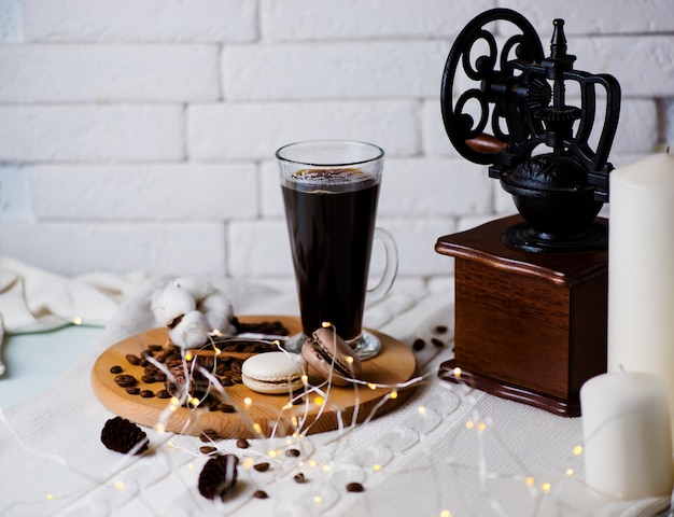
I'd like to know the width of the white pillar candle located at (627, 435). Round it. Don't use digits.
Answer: five centimetres
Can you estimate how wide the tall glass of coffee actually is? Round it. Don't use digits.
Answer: seven centimetres
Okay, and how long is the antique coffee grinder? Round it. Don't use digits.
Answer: twenty-seven centimetres
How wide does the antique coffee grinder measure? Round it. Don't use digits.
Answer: eleven centimetres
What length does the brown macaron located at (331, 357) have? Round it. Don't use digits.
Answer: four centimetres
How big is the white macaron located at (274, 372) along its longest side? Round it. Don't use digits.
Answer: four centimetres
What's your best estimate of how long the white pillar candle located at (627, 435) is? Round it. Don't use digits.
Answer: seven centimetres
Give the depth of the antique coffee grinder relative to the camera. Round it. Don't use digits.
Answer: one hundred four centimetres
